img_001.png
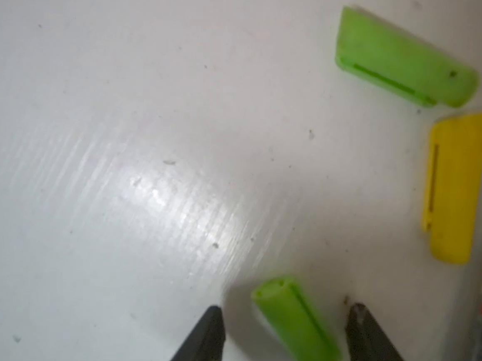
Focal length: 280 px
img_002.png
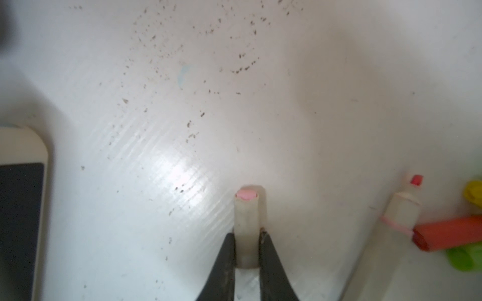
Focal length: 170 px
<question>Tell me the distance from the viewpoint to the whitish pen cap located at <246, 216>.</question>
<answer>8.8 centimeters from the camera.</answer>
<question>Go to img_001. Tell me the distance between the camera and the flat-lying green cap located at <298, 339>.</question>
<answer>That's 9.5 centimeters.</answer>
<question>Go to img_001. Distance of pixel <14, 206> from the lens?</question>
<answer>Maybe 11.4 centimeters.</answer>
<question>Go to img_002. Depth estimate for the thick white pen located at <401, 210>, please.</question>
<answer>That's 9.1 centimeters.</answer>
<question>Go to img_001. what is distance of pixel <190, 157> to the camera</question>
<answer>Estimated at 9.7 centimeters.</answer>
